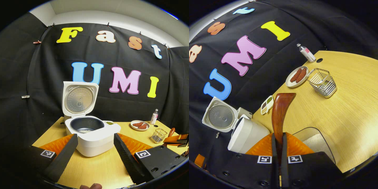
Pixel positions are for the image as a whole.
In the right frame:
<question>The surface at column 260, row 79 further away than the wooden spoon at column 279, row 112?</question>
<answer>yes</answer>
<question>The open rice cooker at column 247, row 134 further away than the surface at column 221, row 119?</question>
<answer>no</answer>
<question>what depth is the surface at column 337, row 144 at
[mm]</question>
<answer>165 millimeters</answer>
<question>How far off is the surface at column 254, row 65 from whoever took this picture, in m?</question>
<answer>0.68 meters</answer>
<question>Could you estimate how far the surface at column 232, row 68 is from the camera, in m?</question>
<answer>0.63 meters</answer>
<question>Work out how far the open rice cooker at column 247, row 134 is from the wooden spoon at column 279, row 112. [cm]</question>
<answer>29 centimeters</answer>
